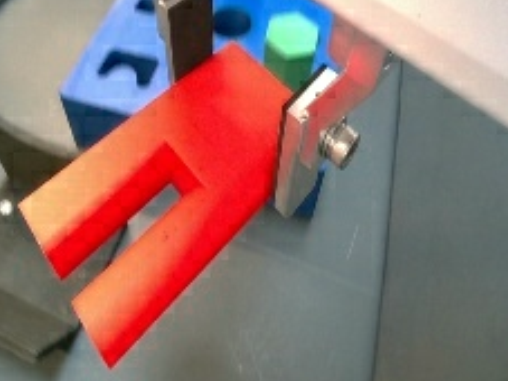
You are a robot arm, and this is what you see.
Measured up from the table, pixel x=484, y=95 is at 21 cm.
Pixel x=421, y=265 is 3 cm above the table.
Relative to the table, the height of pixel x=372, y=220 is 0 cm.
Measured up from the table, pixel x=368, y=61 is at 19 cm.
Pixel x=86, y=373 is 0 cm above the table.
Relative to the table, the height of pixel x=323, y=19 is 5 cm.
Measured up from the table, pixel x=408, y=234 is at 2 cm.
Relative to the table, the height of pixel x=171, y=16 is 17 cm.
